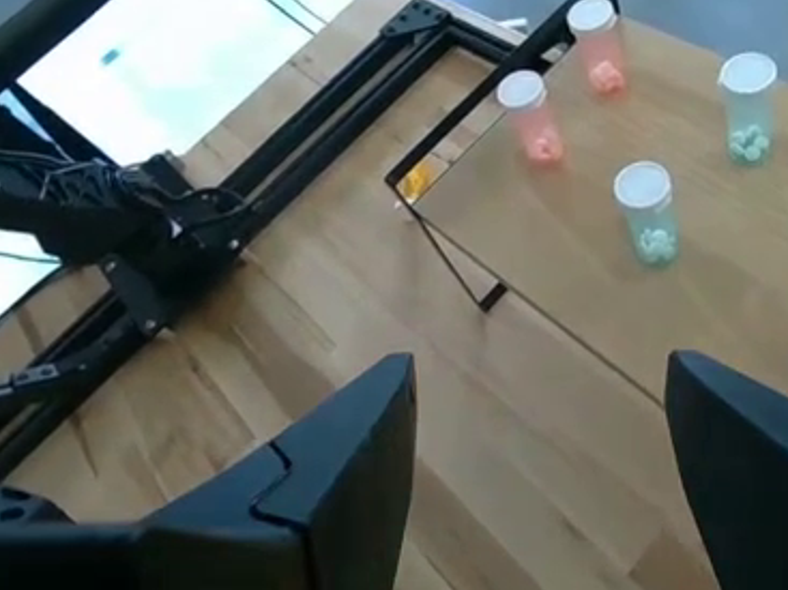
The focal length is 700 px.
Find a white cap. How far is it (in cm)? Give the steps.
Location: (746, 69)
Edges: (720, 72), (776, 72)
Apparent span = 776 − 720 = 56 px
Physical span ≈ 2.6 cm
Distance = focal length × physical span / apparent span = 700 × 2.6 / 56 = 32.5 cm
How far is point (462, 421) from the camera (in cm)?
52.6
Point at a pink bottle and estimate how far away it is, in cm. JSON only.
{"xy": [593, 20], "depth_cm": 39.7}
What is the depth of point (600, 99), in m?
0.448
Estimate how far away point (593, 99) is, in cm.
44.9
